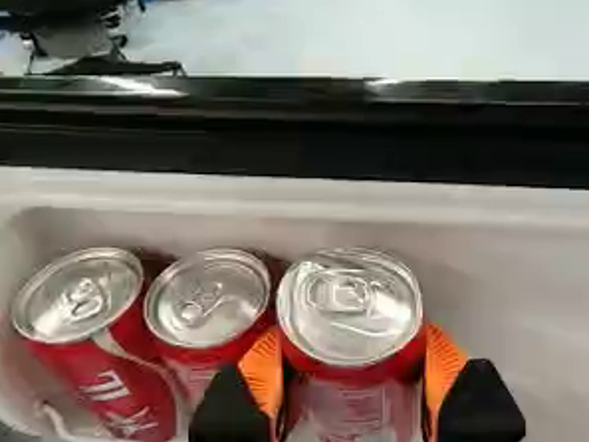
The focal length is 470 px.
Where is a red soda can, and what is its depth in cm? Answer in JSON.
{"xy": [209, 300], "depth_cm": 20.2}
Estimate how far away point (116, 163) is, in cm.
19.0
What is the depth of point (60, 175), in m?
0.197
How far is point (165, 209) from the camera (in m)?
0.194
